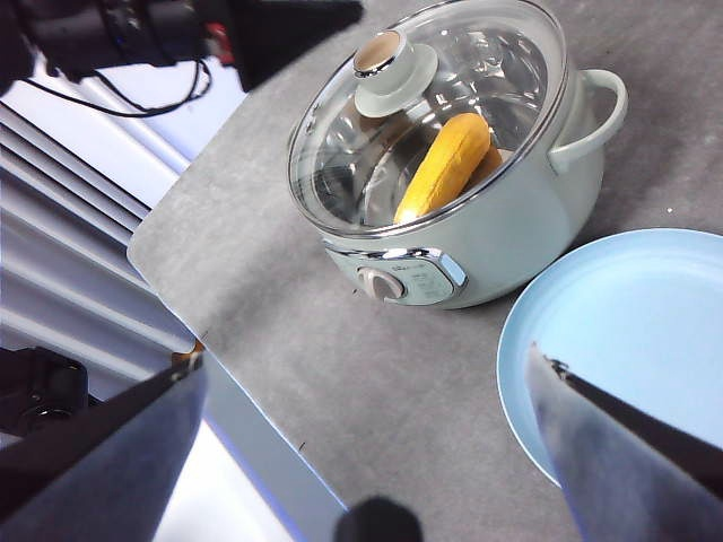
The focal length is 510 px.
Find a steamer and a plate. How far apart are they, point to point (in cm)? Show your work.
Steamer: at (497, 237), depth: about 36.1 cm
Plate: at (633, 328), depth: about 36.2 cm
Gap across the image: about 11.5 cm
Depth gap = 36.2 - 36.1 = 0.1 cm
Total distance = sqrt(gap across the image^2 + depth gap^2) = sqrt(11.5^2 + 0.1^2) = 11.5 cm
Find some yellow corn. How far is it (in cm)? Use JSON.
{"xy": [443, 168], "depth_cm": 42.6}
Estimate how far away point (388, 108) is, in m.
0.38
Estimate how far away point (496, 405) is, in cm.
39.1
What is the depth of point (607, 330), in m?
0.37
